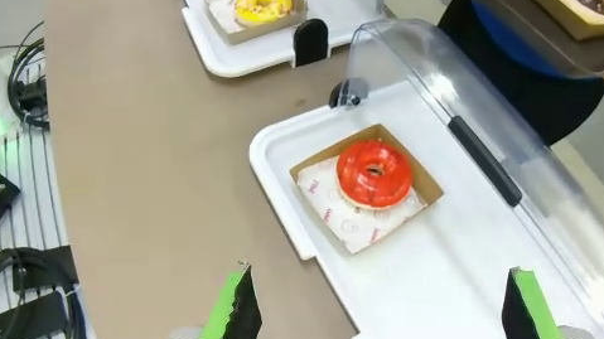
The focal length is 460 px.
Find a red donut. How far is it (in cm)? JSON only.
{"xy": [375, 175], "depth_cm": 53.6}
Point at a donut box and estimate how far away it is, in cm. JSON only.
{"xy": [358, 227], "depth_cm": 52.9}
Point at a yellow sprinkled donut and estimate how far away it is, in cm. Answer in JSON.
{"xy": [262, 5], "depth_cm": 70.0}
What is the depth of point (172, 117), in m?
0.586
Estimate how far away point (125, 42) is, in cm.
65.4
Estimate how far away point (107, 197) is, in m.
0.504
